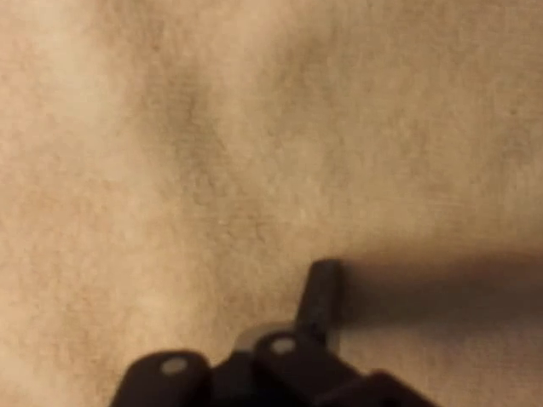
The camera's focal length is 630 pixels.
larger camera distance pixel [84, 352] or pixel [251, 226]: pixel [84, 352]
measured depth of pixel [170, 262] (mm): 163
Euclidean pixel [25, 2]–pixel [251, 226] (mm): 67
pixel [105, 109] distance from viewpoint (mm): 148
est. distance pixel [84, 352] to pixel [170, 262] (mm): 39
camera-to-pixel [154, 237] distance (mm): 160
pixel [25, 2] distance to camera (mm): 141
